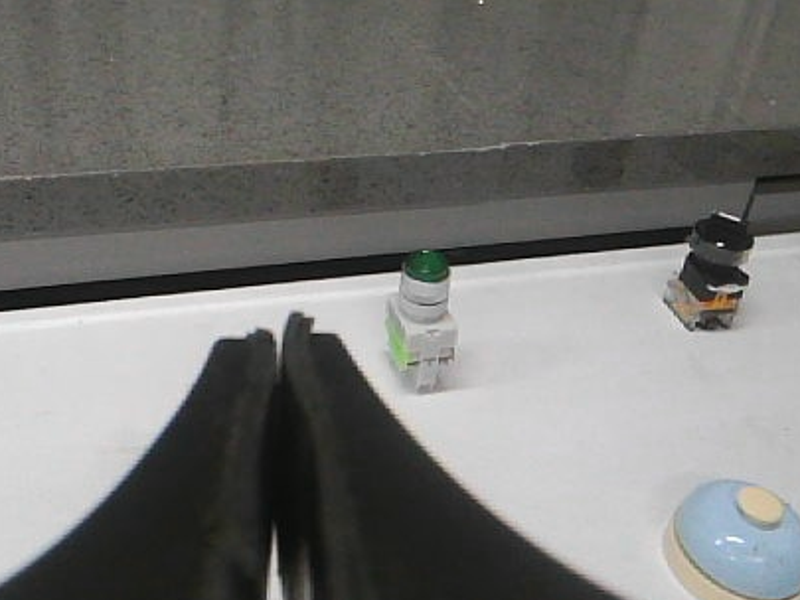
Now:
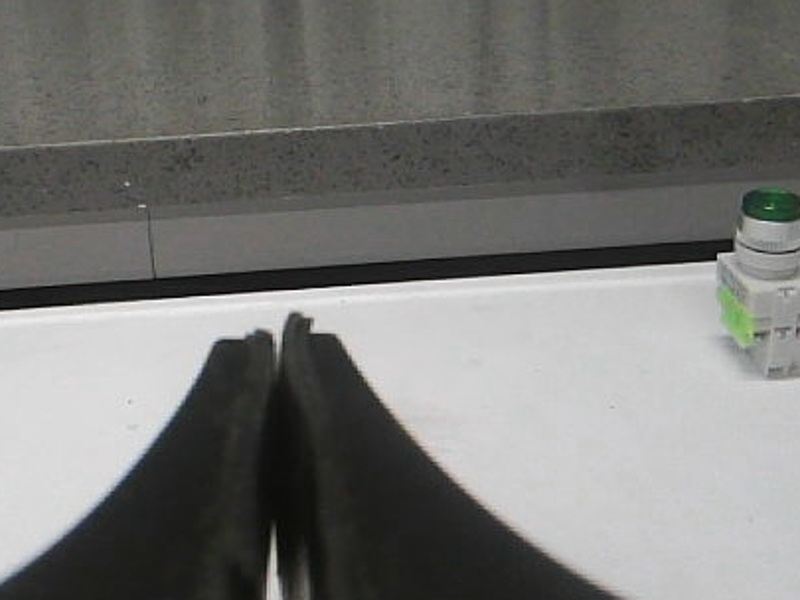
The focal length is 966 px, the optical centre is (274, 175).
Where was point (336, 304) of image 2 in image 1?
[74, 324]
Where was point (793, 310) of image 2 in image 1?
[437, 346]
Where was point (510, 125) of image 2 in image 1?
[230, 173]
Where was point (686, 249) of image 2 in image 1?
[373, 264]
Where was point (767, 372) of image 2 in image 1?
[418, 388]
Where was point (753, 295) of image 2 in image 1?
[409, 335]
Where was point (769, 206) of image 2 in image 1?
[424, 269]
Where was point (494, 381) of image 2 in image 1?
hidden
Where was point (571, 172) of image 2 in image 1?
[281, 209]
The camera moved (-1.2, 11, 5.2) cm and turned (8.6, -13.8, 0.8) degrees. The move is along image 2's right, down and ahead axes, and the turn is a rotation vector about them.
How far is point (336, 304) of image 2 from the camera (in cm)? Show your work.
Same point in image 1: (74, 324)
Lens distortion: small
Without the rotation = (74, 324) rotated by (-8.6, 13.8, -0.8) degrees = (310, 474)
Shift in y = 474 - 304 = 170 px
Pixels from centre = 474 - 175 = 299 px
Depth = (focal length * move down - pixels from centre * move ahead) / shift = (966 * 11 - 299 * 5.2) / 170 = (10626 - 1554.8) / 170 = 9071.2 / 170 = 53.4 cm
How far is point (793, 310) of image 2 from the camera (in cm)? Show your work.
Same point in image 1: (437, 346)
Lens distortion: small
Without the rotation = (437, 346) rotated by (-8.6, 13.8, -0.8) degrees = (708, 517)
Shift in y = 517 - 310 = 207 px
Pixels from centre = 517 - 175 = 342 px
Depth = (focal length * move down - pixels from centre * move ahead) / shift = (966 * 11 - 342 * 5.2) / 207 = (10626 - 1778.4) / 207 = 8847.6 / 207 = 42.7 cm
